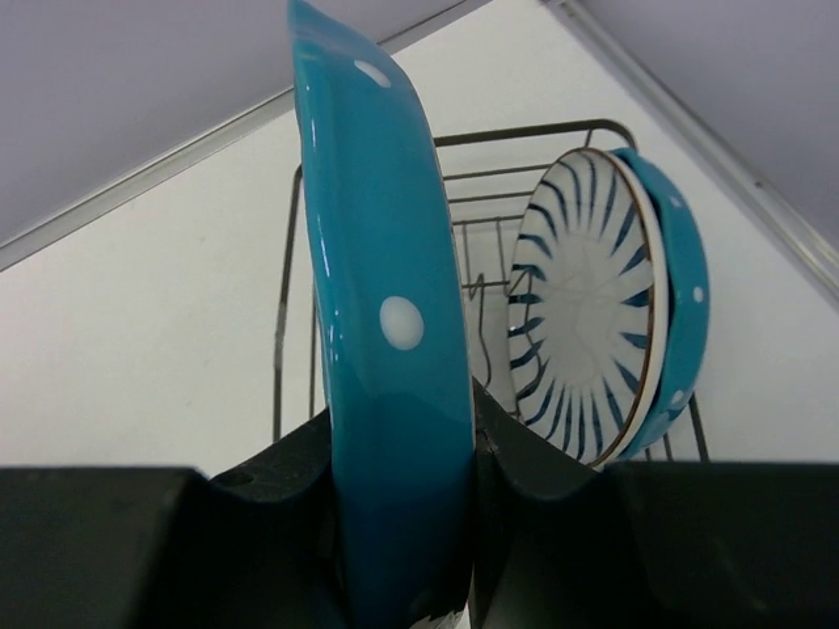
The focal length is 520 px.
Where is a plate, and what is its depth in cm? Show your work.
Location: (376, 209)
Endpoints: (320, 316), (460, 301)
Span in pixels = √((460 − 320)² + (316 − 301)²) = 141 px
Real span ≈ 2.6 cm
Distance = focal length × real span / span in pixels = 520 × 2.6 / 141 = 9.6 cm
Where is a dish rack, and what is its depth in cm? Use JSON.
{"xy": [493, 169], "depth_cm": 49.7}
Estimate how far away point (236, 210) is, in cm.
52.5
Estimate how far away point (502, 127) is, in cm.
50.9
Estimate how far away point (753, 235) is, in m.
0.440
